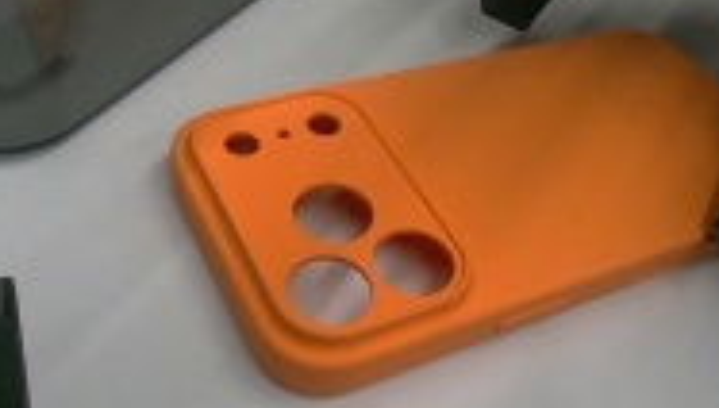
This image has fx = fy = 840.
Along the optical axis, what's the offset from the surface at x=717, y=86 to the surface at x=617, y=9?
A. 4.1 cm B. 0.8 cm C. 1.4 cm D. 2.4 cm
A. 4.1 cm
how far away is the surface at x=717, y=86 from the surface at x=190, y=44
A. 14.9 cm B. 30.9 cm C. 64.1 cm
A. 14.9 cm
Does the surface at x=190, y=44 or the surface at x=328, y=155 sit farther from the camera?
A. the surface at x=190, y=44 B. the surface at x=328, y=155
A. the surface at x=190, y=44
For the surface at x=617, y=75 and the surface at x=24, y=240, which is farther from the camera?
A. the surface at x=24, y=240 B. the surface at x=617, y=75
B. the surface at x=617, y=75
